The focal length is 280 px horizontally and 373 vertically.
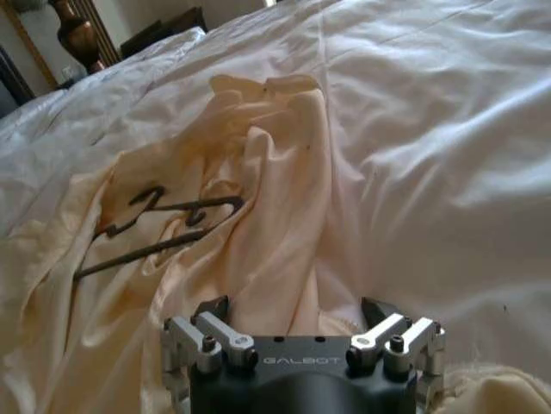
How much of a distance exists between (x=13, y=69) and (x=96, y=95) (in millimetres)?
1206

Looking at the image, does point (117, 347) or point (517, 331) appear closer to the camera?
point (517, 331)

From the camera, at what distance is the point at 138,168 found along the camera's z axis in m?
0.444

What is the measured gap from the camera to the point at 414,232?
0.187 metres

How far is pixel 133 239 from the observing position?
0.313 meters

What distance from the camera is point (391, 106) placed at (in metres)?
0.305

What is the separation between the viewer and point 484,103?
0.813ft

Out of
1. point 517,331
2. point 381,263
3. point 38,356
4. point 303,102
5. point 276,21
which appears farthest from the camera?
point 276,21

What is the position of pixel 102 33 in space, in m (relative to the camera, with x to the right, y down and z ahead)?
(-1.439, -1.104, 2.266)

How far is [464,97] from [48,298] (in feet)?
1.474

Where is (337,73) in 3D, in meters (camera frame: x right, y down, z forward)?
(0.085, -0.152, 0.406)

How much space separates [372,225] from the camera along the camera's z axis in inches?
8.12

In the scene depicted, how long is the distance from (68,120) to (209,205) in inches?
28.79

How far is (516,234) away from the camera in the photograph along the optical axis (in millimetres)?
157

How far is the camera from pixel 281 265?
0.637ft

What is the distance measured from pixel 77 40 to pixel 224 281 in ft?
7.038

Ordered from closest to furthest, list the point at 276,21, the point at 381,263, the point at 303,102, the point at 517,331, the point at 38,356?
the point at 517,331
the point at 381,263
the point at 38,356
the point at 303,102
the point at 276,21

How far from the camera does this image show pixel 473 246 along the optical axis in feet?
0.539

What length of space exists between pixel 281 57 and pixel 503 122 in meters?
0.449

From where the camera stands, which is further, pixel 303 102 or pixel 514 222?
pixel 303 102

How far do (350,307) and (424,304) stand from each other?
0.040 meters

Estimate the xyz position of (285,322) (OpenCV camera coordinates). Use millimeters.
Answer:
(4, 48, 166)

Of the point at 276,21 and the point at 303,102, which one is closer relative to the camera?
the point at 303,102
